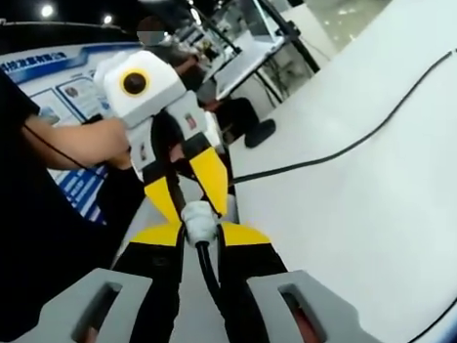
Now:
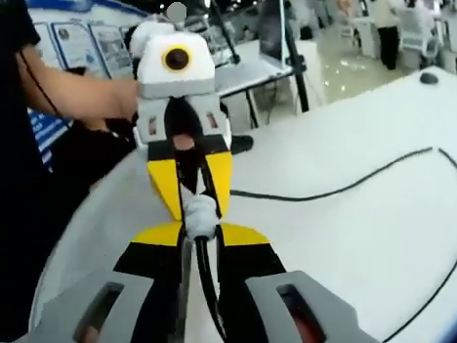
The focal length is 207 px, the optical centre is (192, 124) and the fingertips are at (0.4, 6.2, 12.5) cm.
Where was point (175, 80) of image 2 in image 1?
[143, 102]
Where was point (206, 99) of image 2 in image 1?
[182, 103]
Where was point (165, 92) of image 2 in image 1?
[142, 115]
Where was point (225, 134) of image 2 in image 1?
[205, 130]
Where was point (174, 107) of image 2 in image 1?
[157, 125]
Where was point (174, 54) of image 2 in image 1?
[129, 79]
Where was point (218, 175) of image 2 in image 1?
[206, 175]
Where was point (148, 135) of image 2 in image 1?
[141, 162]
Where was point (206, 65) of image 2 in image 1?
[164, 74]
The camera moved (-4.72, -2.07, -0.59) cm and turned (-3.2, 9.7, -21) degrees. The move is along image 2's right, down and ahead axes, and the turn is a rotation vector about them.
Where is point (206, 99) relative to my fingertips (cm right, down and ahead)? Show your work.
Same point in image 1: (182, 103)
Lens distortion: small
Corrected for the turn = (182, 103) rotated by (3.2, -9.7, 21) degrees = (157, 82)
Disparity in x = 157 - 206 = -49 px
Pixels from centre = 157 - 192 = -35 px
Depth = (focal length * move right - pixels from centre * move ahead) / disparity = (207 * (-4.72) - (-35) * (-0.59)) / (-49) = (-977.04 - 20.65) / (-49) = -997.69 / (-49) = 20.4 cm
Right of the camera = (x - centre x) * depth / focal length = (206 - 192) * 20.4 / 207 = 1.4 cm
Down from the camera = (y - centre y) * depth / focal length = (99 - 124) * 20.4 / 207 = -2.5 cm
From the fingertips = (right, down, depth) - fingertips = (1.4, -2.5, 20.4) - (0.4, 6.2, 12.5) = (1.0, -8.7, 7.9) cm
Between the fingers? no
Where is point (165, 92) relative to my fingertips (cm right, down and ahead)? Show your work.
Same point in image 1: (142, 115)
Lens distortion: small
Corrected for the turn = (142, 115) rotated by (3.2, -9.7, 21) degrees = (113, 78)
Disparity in x = 113 - 165 = -52 px
Pixels from centre = 113 - 192 = -79 px
Depth = (focal length * move right - pixels from centre * move ahead) / disparity = (207 * (-4.72) - (-79) * (-0.59)) / (-52) = (-977.04 - 46.61) / (-52) = -1023.65 / (-52) = 19.7 cm
Right of the camera = (x - centre x) * depth / focal length = (165 - 192) * 19.7 / 207 = -2.6 cm
Down from the camera = (y - centre y) * depth / focal length = (92 - 124) * 19.7 / 207 = -3.0 cm
From the fingertips = (right, down, depth) - fingertips = (-2.6, -3.0, 19.7) - (0.4, 6.2, 12.5) = (-3.0, -9.2, 7.2) cm
Between the fingers? no
